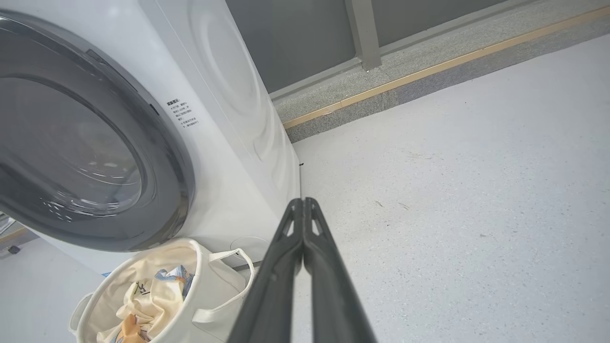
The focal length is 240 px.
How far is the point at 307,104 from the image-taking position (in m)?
1.110

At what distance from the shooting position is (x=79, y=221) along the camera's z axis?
513 millimetres

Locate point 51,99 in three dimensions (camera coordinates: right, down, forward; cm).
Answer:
(-41.6, -11.7, 37.0)

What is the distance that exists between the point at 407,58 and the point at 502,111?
19.17 inches

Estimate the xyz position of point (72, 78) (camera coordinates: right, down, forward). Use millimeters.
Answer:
(-327, -131, 320)

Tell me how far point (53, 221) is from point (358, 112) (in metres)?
1.053

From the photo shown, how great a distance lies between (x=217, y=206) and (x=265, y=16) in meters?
0.903

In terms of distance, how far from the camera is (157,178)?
0.433 metres

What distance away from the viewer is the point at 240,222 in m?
0.545

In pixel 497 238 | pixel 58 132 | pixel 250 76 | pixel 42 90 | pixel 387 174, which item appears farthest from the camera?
pixel 387 174

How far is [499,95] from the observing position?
84.4cm

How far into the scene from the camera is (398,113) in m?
1.002

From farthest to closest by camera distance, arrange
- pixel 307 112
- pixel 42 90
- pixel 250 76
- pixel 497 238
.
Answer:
pixel 307 112 → pixel 250 76 → pixel 497 238 → pixel 42 90

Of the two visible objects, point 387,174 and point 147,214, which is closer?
point 147,214

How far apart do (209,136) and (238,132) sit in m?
0.067

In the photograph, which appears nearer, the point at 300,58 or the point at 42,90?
the point at 42,90

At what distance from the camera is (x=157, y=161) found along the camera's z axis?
0.405 meters

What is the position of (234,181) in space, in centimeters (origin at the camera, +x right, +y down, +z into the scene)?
(-13.5, 2.2, 46.9)

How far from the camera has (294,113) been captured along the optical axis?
1103mm

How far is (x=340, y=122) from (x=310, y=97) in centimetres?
19.0

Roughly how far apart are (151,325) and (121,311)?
7.1cm

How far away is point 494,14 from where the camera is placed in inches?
42.51

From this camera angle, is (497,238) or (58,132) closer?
(58,132)
